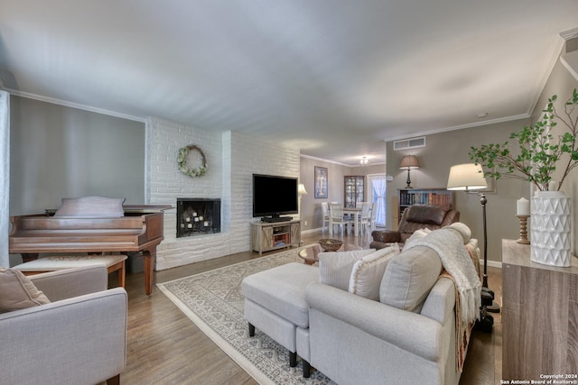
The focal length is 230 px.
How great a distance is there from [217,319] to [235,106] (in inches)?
102

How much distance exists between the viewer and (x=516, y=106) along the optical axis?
3180 mm

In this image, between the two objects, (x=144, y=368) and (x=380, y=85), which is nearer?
(x=144, y=368)

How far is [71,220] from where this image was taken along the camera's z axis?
2.35 metres

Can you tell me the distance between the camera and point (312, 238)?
6227mm

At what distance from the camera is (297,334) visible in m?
1.48

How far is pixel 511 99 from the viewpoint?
2934 mm

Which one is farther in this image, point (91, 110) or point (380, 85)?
point (91, 110)

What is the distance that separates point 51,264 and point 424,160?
5.54 m

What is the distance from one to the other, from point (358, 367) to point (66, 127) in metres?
4.20

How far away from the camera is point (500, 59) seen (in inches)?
80.7

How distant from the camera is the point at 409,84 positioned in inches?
99.2

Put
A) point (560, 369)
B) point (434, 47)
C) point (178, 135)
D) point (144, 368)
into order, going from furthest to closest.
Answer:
point (178, 135) > point (434, 47) > point (144, 368) > point (560, 369)

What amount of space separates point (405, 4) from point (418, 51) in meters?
0.60

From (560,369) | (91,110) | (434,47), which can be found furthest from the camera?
(91,110)

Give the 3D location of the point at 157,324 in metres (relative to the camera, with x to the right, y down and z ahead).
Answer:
(-1.18, 1.18, 2.07)

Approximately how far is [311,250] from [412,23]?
2.53 meters

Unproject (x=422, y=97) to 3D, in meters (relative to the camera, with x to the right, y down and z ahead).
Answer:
(1.66, -1.18, 2.87)

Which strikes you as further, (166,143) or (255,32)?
(166,143)

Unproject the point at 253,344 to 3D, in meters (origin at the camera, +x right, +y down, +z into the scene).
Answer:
(-0.27, 1.17, 1.77)

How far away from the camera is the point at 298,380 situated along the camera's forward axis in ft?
4.73

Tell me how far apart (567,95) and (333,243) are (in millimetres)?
2396

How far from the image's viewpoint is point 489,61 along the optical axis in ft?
6.88
